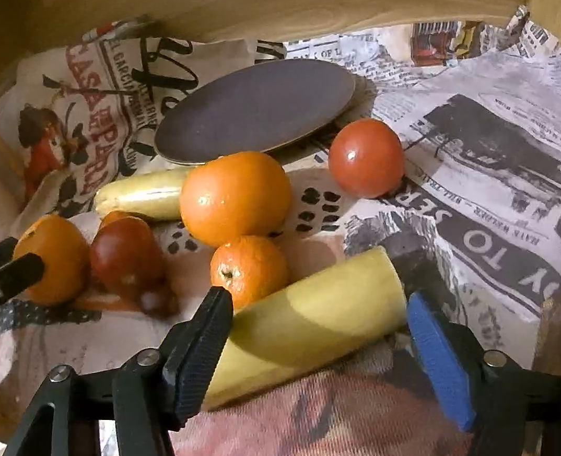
(1) Any tomato in view? Yes or no?
Solution: yes
(2) How far does the camera sit from the surface at (224, 267)? In cm, please.
Solution: Roughly 14.3cm.
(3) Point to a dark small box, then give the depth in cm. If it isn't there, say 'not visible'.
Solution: not visible
